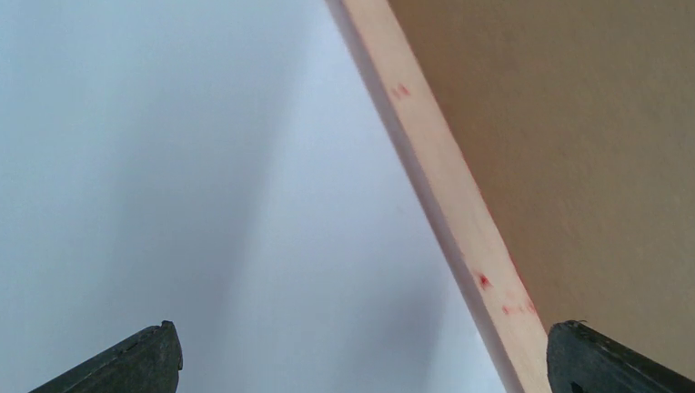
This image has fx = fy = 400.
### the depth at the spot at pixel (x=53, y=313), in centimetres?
Around 23.2 cm.

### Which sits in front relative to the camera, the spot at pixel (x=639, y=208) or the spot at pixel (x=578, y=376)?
The spot at pixel (x=578, y=376).

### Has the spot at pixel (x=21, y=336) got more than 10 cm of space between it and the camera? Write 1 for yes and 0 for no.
1

